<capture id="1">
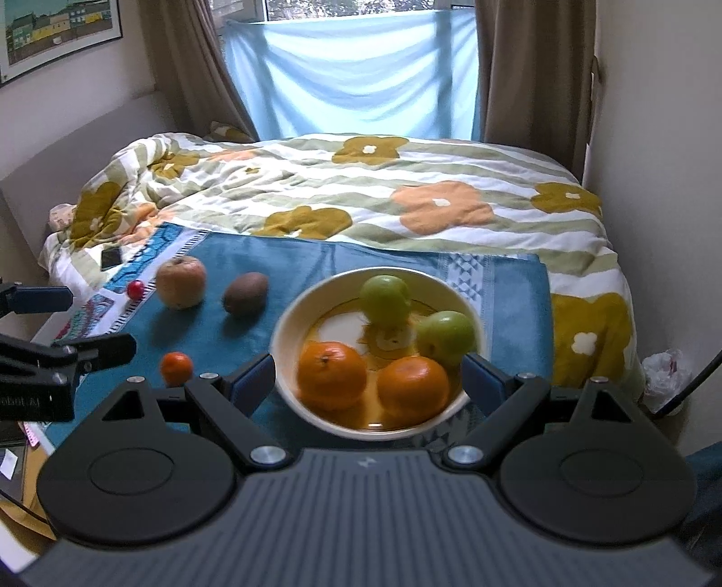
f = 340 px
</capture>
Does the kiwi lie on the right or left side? left
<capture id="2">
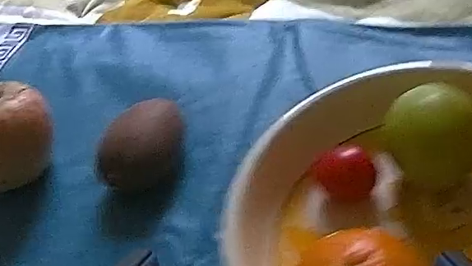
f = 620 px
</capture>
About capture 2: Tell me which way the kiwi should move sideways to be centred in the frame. right
